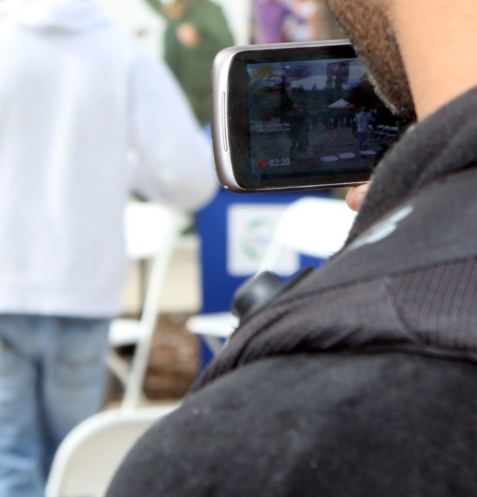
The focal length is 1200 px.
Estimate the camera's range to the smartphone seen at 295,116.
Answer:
19.7 inches.
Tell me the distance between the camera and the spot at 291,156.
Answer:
19.7 inches.
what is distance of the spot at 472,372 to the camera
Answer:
13.2 inches.
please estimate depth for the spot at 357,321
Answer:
13.4 inches.
